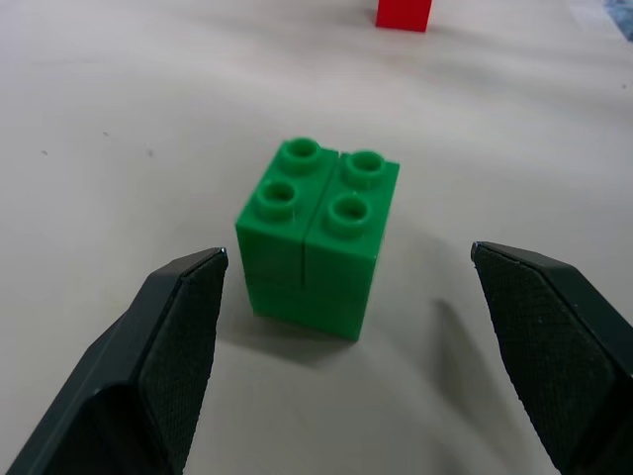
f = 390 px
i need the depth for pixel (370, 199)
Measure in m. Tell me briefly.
Looking through the camera, pixel (370, 199) is about 0.090 m away.
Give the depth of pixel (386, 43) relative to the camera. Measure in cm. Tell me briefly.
From where the picture was taken, pixel (386, 43) is about 22.0 cm away.
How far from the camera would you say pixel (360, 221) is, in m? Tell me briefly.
From the viewpoint of this photo, pixel (360, 221) is 0.080 m away.
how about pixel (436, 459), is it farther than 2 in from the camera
yes
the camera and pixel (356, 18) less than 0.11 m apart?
no
